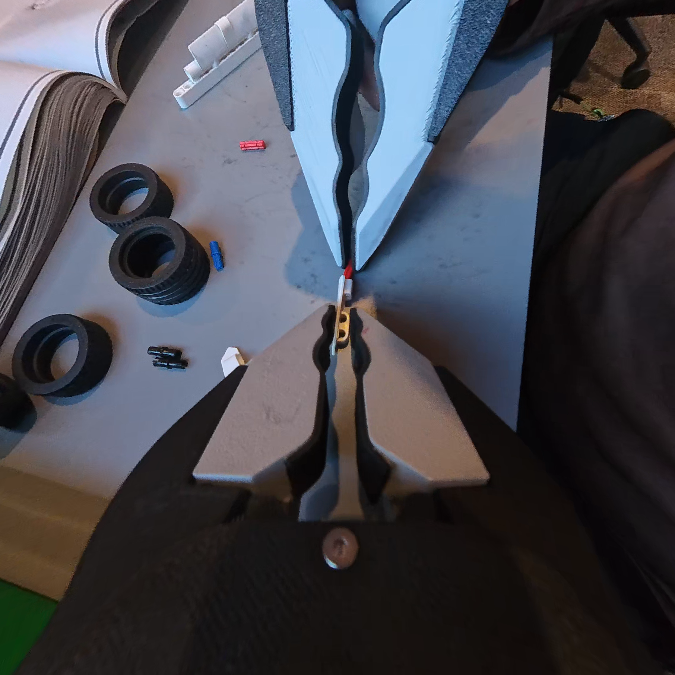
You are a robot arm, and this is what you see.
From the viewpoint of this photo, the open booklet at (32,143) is 0.174 m away.
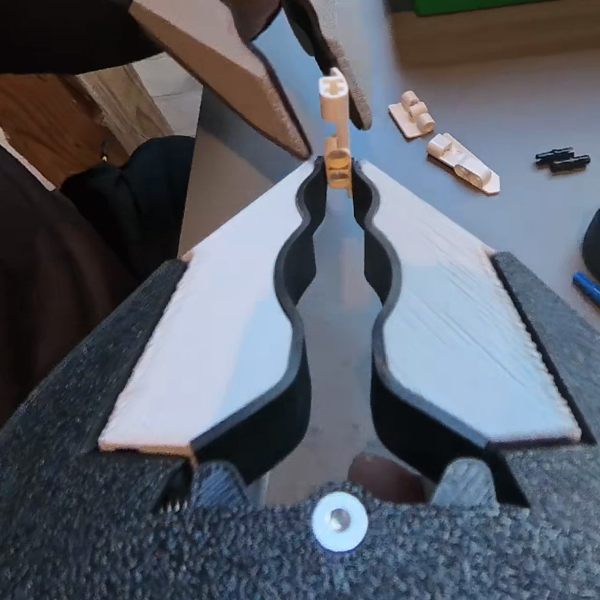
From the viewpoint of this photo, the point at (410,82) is 0.235 m away.
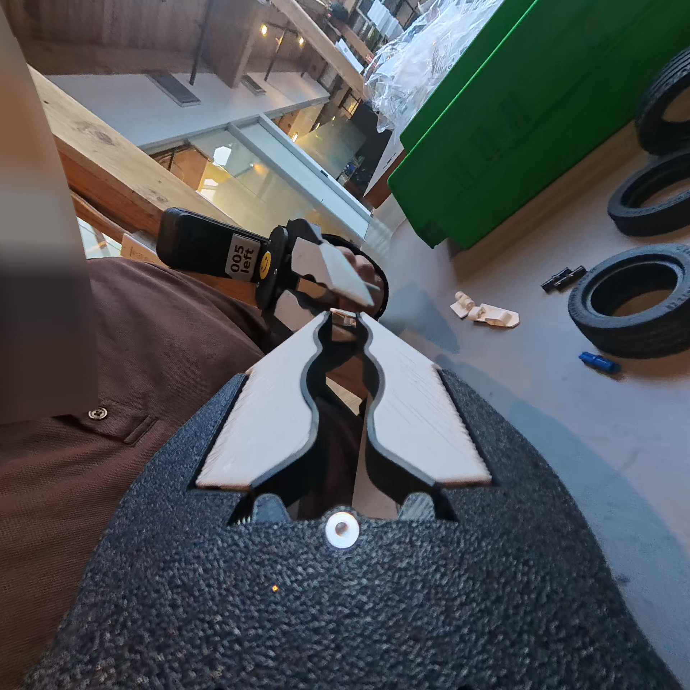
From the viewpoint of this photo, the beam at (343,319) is 0.147 m away.
